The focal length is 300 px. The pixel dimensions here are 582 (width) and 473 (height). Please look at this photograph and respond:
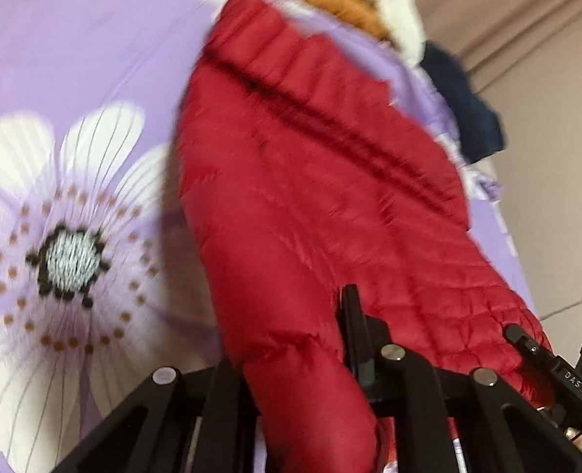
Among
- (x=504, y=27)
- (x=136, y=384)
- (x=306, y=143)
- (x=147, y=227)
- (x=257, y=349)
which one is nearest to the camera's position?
(x=257, y=349)

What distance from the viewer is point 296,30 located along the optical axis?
0.30m

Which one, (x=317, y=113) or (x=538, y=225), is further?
(x=538, y=225)

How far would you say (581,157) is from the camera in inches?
31.86

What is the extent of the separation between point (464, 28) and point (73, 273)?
5.412ft

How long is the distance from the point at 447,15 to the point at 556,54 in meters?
0.67

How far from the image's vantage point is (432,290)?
0.800ft

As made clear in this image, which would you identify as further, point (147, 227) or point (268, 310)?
point (147, 227)

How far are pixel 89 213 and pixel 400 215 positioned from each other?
0.29 m

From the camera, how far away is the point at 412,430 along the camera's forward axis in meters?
0.05

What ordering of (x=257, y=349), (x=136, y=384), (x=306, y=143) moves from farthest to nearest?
(x=306, y=143) > (x=136, y=384) > (x=257, y=349)

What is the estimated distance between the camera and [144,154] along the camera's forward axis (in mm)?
199

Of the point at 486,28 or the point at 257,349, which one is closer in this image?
the point at 257,349

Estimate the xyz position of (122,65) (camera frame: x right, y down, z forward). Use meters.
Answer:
(-0.162, -0.152, 0.216)

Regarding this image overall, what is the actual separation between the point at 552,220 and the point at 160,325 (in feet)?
4.53

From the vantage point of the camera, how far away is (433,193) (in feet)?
1.25

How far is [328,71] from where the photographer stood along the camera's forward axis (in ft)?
1.05

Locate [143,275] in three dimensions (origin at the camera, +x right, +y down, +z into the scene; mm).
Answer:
(-88, 23, 164)

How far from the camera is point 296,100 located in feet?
0.88

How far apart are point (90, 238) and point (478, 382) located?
0.20 meters

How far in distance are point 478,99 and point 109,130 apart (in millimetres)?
786

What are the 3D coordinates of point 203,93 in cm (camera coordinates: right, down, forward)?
(-7.6, -11.6, 22.4)

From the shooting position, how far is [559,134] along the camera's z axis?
0.91 m
